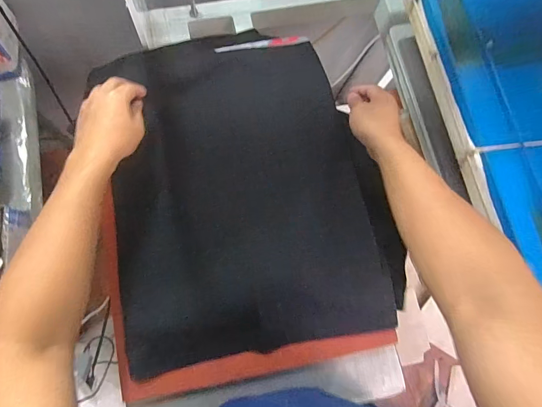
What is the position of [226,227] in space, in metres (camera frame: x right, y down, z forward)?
(-0.071, 0.037, 0.530)

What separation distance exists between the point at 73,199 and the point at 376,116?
403 millimetres

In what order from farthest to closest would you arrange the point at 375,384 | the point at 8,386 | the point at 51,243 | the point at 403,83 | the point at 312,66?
the point at 403,83 > the point at 312,66 > the point at 375,384 > the point at 51,243 > the point at 8,386

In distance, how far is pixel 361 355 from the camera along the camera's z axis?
53.3cm

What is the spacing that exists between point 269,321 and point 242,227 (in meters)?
0.142

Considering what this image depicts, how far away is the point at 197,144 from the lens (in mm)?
529

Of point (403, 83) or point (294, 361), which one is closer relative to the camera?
point (294, 361)

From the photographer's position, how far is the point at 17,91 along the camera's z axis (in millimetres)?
663

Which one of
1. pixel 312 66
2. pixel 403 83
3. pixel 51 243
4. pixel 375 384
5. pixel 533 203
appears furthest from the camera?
pixel 403 83

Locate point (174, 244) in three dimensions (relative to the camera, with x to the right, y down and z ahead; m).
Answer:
(-0.149, 0.062, 0.516)

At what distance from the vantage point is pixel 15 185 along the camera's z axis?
2.040ft

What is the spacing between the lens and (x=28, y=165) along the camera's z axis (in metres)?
0.647

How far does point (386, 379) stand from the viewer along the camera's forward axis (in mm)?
536

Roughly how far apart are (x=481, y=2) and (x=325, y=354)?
1.803 ft

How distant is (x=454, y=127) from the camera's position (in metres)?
0.512

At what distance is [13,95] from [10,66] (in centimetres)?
5.6

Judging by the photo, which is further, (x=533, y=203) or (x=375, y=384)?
(x=375, y=384)

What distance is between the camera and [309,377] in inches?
20.41

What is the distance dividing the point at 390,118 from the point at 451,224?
172 millimetres

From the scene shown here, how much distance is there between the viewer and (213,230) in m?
0.527

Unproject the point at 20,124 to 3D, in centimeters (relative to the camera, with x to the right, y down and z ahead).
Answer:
(-51.3, -16.2, 65.4)

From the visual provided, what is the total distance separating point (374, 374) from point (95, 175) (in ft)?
1.564

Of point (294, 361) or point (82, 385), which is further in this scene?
point (82, 385)
